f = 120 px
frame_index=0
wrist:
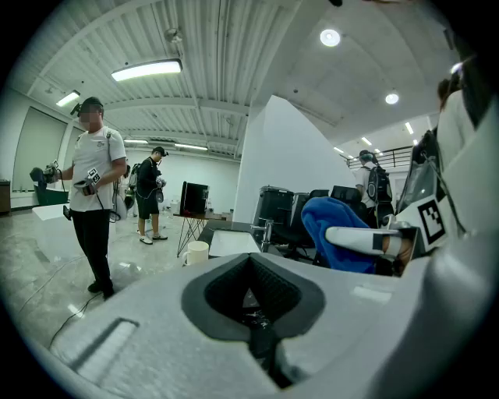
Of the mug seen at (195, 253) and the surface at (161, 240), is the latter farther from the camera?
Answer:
yes
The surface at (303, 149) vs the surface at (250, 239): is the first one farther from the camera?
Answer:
yes
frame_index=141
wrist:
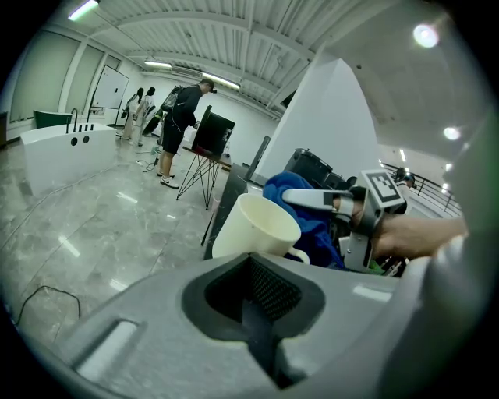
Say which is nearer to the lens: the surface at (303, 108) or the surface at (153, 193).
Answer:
surface at (303, 108)
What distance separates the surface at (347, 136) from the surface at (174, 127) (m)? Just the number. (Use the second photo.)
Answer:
3.17
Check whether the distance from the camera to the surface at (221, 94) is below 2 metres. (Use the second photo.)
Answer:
no
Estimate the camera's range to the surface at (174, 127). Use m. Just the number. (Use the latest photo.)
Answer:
1.37
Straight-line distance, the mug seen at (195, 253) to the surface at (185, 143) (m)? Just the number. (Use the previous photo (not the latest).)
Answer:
5.10
